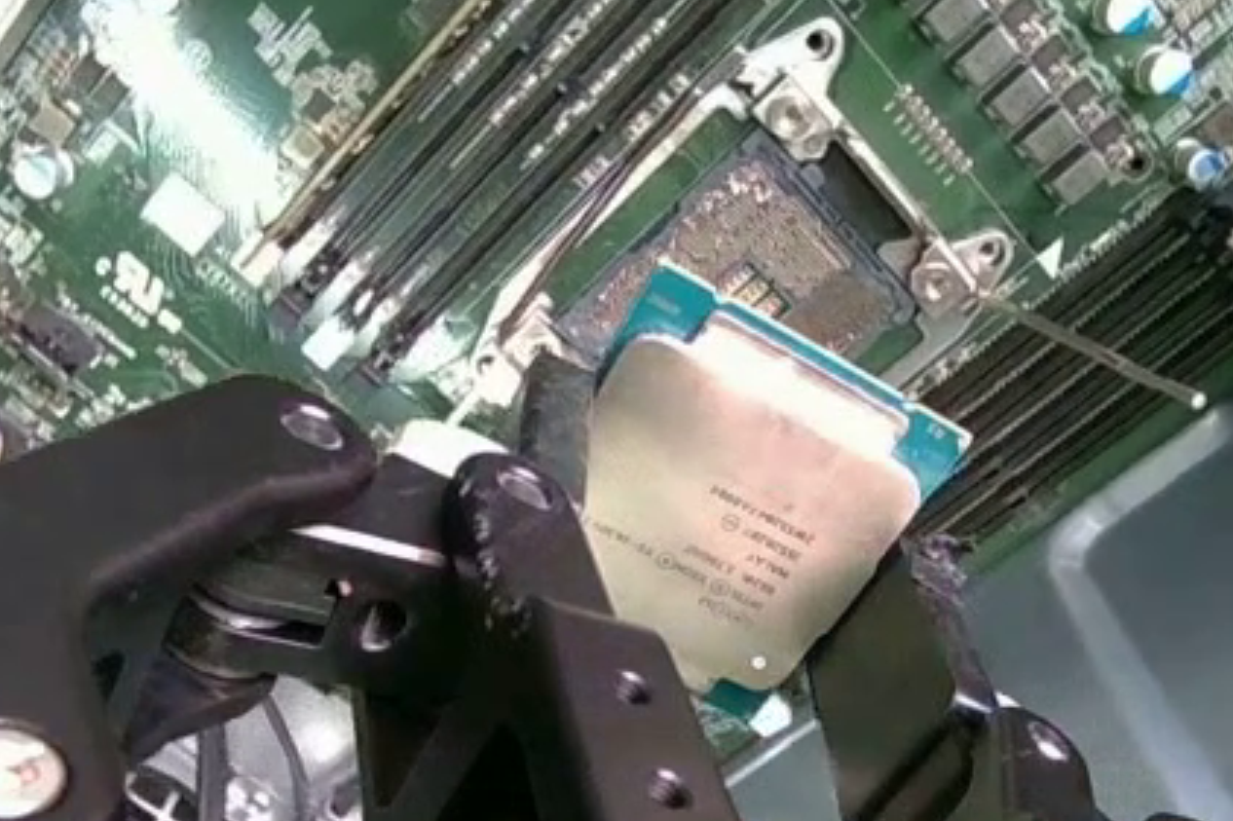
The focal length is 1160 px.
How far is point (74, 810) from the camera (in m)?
0.060
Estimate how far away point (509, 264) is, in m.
0.242
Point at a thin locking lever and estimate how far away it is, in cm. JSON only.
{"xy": [1091, 349], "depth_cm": 24.4}
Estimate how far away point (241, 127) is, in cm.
22.9
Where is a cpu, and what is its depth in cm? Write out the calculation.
Pixel: (755, 503)
Endpoints: (588, 417), (865, 580)
Apparent size = sqrt((865 - 588)**2 + (580 - 417)**2) = 321 px
Real size ~ 4.2 cm
Depth = focal length * real size / apparent size = 1160 * 4.2 / 321 = 15.2 cm
